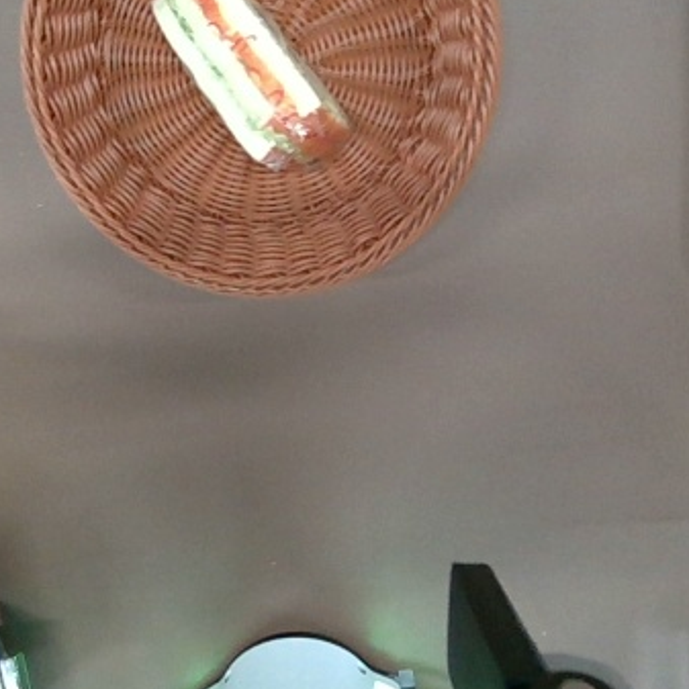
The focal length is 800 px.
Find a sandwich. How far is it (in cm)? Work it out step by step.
Location: (246, 60)
Opposite edges: (205, 97), (278, 35)
Size in the image = √((278 − 205)² + (97 − 35)²) = 96 px
Physical size ≈ 5.3 cm
Depth = focal length × physical size ÷ size in the image = 800 × 5.3 ÷ 96 = 44.2 cm
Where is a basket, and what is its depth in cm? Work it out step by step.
Location: (113, 189)
Opposite edges: (21, 58), (499, 58)
Size in the image = 499 − 21 = 478 px
Physical size ≈ 29.0 cm
Depth = focal length × physical size ÷ size in the image = 800 × 29.0 ÷ 478 = 48.5 cm
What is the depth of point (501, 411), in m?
0.623
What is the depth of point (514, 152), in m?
0.548
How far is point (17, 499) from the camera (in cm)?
67.4
